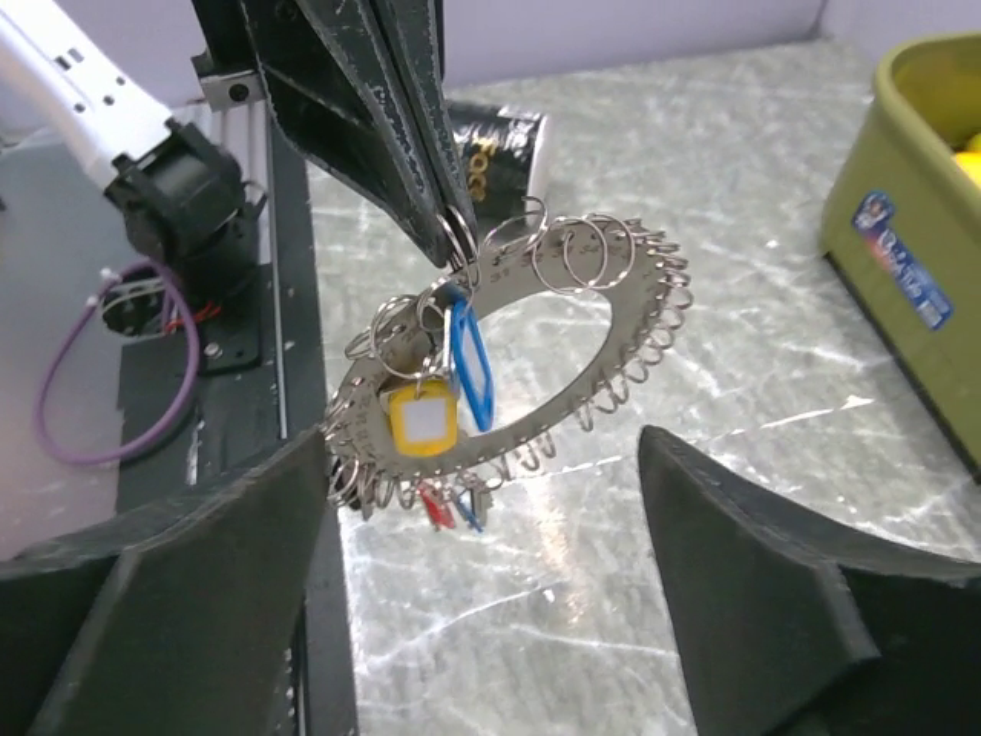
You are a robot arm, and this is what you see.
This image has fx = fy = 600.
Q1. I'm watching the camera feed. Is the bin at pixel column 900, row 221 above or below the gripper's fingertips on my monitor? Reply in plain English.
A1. In the image, the bin at pixel column 900, row 221 is above the gripper's fingertips.

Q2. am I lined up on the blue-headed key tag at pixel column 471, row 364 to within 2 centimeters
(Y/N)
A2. Y

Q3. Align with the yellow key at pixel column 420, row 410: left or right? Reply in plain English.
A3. With the gripper as reference, the yellow key at pixel column 420, row 410 sits to the left.

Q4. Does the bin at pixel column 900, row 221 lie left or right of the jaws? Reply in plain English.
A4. From the hand's current position, the bin is to the right.

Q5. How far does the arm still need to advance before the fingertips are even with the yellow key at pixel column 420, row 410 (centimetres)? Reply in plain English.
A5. The remaining forward travel before the fingers are even with the yellow key at pixel column 420, row 410 is 3.0 centimeters.

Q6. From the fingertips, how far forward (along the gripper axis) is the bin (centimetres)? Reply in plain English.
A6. Along where the gripper points, the separation between its tips and the bin is 29.4 centimeters.

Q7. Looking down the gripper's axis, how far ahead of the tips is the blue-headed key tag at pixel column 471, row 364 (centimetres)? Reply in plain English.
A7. The blue-headed key tag at pixel column 471, row 364 lies ahead of the gripper tips, along the gripper axis, by 3.0 centimeters.

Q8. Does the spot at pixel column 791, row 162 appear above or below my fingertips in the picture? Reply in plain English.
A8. The spot at pixel column 791, row 162 appears above the fingertips in the picture.

